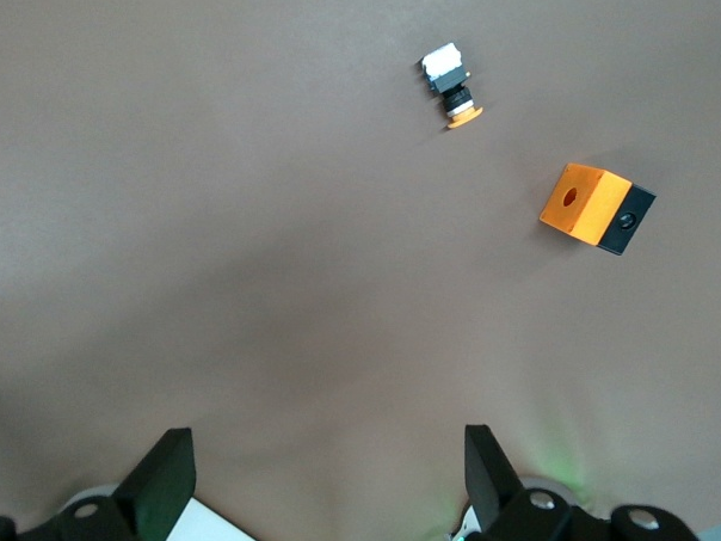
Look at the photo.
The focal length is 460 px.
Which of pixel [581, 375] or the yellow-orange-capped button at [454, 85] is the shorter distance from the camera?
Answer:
The yellow-orange-capped button at [454, 85]
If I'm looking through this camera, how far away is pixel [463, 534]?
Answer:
67.1 cm
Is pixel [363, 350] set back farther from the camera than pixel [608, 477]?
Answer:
No
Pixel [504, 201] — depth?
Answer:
53.0 cm
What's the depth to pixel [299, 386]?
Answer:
59.0 cm
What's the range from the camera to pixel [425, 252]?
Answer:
54.3 cm
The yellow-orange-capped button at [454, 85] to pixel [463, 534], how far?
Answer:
61.0 cm
